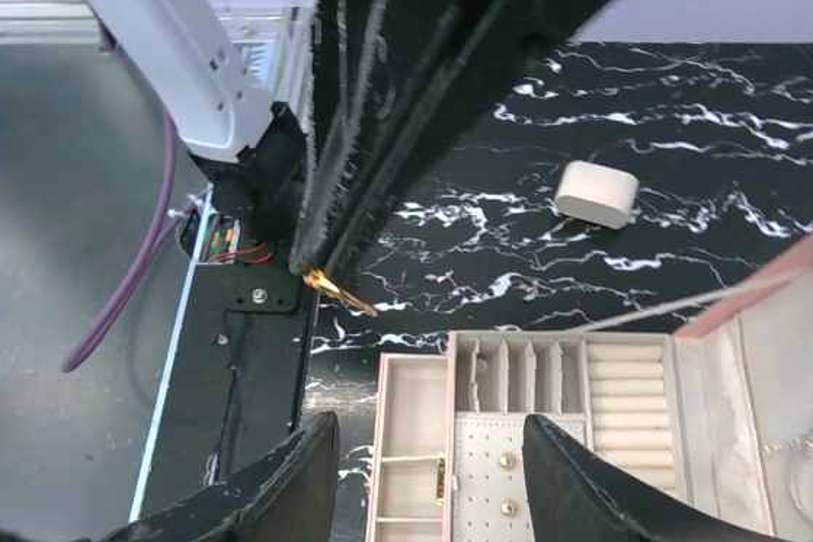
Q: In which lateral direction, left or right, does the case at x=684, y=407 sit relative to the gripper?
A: right
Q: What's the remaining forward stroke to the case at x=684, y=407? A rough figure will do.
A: 6 in
